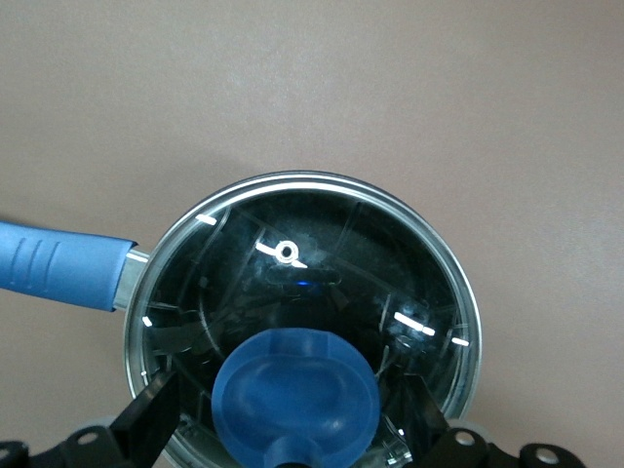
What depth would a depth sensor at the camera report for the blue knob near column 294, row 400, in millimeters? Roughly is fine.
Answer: Approximately 132 millimetres.
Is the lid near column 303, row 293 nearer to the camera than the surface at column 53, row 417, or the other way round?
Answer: Closer: the lid near column 303, row 293
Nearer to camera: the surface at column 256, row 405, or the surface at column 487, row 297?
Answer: The surface at column 256, row 405, it seems.
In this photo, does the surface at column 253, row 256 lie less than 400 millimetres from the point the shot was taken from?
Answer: yes
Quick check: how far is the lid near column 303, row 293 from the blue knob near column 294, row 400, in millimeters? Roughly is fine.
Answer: Approximately 50 millimetres.
